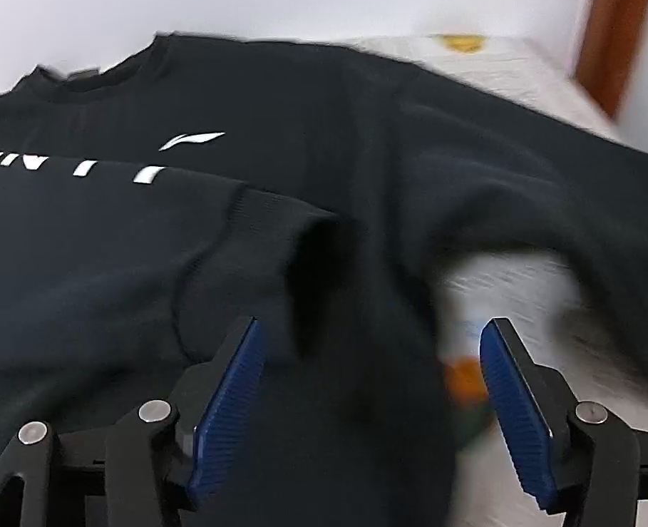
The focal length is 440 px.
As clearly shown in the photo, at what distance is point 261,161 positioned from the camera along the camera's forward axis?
27.5 cm

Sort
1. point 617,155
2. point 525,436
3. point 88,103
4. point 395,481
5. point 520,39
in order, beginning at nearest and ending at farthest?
point 525,436 < point 395,481 < point 617,155 < point 88,103 < point 520,39

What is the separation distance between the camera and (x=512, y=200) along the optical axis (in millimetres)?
171

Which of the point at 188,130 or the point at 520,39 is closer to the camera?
the point at 188,130

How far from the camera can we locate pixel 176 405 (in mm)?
81

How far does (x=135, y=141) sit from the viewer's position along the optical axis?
30.6cm

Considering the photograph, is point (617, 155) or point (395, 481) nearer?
point (395, 481)

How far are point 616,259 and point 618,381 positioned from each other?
0.063 metres

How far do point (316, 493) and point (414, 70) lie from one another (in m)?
0.297

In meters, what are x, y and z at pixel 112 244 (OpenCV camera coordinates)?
(-0.128, -0.008, 0.244)

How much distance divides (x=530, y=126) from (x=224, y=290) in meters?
0.222

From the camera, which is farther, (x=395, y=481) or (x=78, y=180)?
(x=78, y=180)

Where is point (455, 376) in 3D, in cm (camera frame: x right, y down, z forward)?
(5.8, 5.2, 19.0)

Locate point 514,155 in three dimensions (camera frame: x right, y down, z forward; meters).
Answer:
(0.102, -0.057, 0.215)

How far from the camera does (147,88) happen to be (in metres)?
0.347

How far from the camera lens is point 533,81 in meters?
0.335

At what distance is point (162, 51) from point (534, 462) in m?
0.423

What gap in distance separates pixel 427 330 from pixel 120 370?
0.463 ft

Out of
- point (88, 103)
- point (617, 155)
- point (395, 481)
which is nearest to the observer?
point (395, 481)

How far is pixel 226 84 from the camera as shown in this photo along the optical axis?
339 mm

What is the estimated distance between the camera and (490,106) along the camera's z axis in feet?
0.915

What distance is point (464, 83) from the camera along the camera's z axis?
335 mm

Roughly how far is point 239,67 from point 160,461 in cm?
34.7
